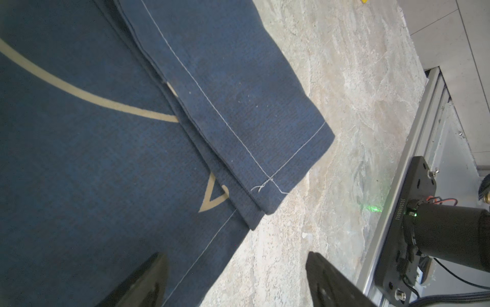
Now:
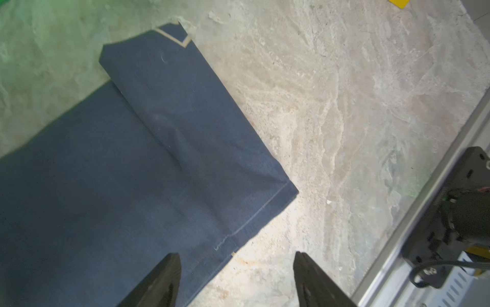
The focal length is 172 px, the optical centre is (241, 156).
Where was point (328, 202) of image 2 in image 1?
[304, 235]
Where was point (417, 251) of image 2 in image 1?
[389, 276]
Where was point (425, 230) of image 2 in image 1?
[391, 249]
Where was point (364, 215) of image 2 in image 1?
[341, 243]
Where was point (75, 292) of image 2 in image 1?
out of view
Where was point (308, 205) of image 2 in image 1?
[280, 245]
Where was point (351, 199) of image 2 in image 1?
[328, 227]
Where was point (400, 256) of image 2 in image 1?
[373, 285]
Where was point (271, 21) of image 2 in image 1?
out of view
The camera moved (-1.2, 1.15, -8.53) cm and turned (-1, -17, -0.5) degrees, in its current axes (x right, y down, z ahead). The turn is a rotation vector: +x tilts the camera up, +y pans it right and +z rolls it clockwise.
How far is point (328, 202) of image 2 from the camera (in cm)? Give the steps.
Match in image 1: (304, 235)
Lens distortion: small, but non-square pixels can throw off triangulation
Depth by eye ≈ 22.0 cm
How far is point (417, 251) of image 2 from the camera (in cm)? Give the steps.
Match in image 1: (389, 276)
Lens distortion: small, but non-square pixels can throw off triangulation
Depth by eye ≈ 23.3 cm
